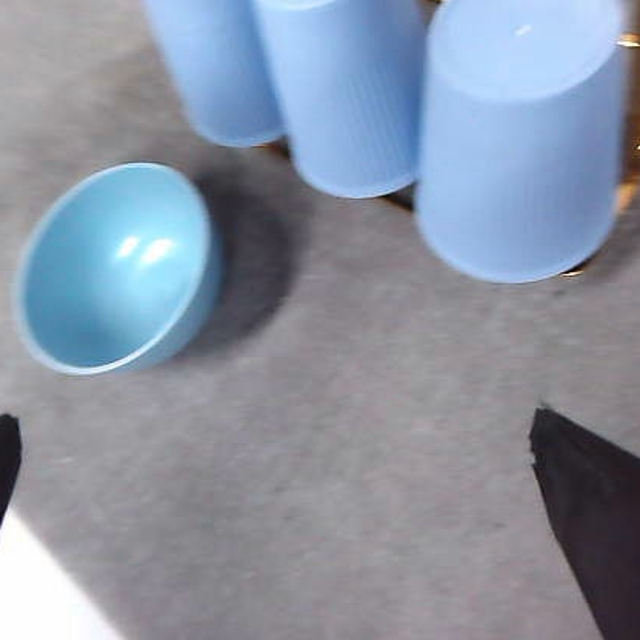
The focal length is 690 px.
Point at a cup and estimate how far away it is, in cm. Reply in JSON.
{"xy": [525, 93], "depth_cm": 20.8}
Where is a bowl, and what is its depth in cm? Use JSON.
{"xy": [120, 263], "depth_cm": 41.9}
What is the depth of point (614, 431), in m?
0.293
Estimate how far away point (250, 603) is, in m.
0.328
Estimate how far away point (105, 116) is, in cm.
50.1
